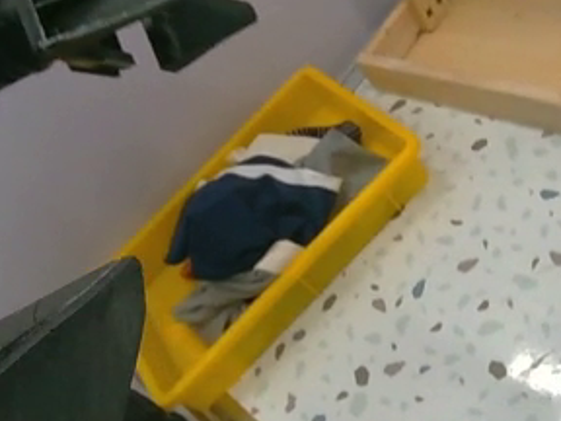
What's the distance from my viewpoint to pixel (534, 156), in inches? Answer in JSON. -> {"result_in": 29.3}
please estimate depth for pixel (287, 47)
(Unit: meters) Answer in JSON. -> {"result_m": 1.003}
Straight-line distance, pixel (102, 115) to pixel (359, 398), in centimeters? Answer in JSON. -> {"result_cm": 43.1}
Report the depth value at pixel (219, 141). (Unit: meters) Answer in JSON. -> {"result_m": 0.989}
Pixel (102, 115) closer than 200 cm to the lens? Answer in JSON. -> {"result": true}
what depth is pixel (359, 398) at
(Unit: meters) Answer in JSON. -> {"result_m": 0.714}
